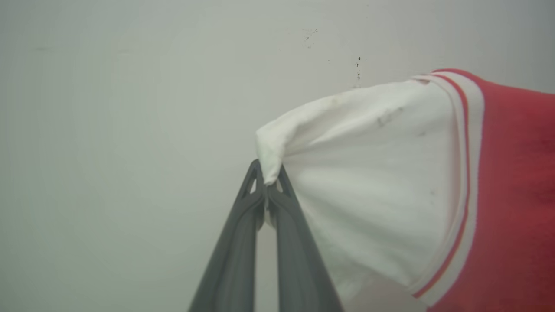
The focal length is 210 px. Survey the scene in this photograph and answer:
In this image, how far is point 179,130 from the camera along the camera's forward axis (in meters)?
0.371

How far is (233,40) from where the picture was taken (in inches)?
14.05

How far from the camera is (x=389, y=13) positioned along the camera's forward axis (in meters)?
0.376

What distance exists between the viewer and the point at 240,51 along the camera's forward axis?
1.193ft

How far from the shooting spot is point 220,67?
0.364 meters

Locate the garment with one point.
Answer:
(511, 182)

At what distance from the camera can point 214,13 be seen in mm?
338

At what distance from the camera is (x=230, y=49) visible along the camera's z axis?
1.180 feet

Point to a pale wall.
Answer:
(130, 108)
